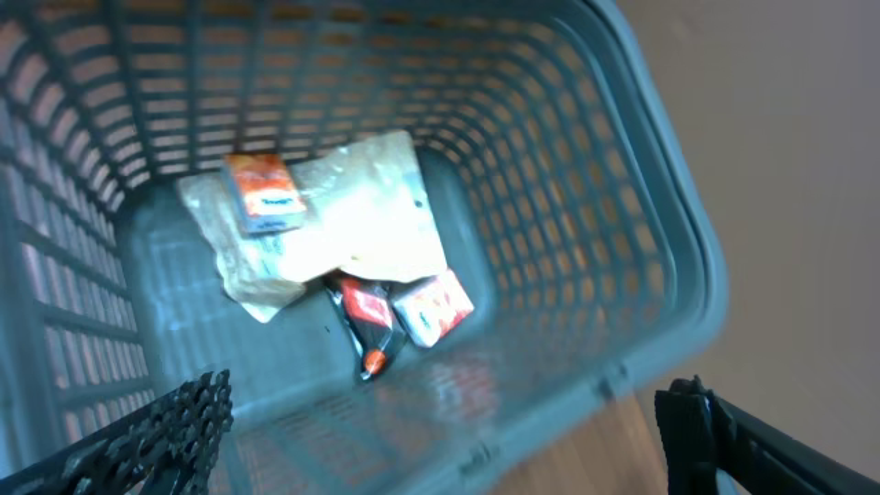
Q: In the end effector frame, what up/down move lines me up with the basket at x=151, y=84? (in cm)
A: 4.2 cm up
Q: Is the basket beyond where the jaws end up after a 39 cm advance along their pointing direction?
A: no
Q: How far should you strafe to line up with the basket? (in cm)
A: 18.6 cm to the left
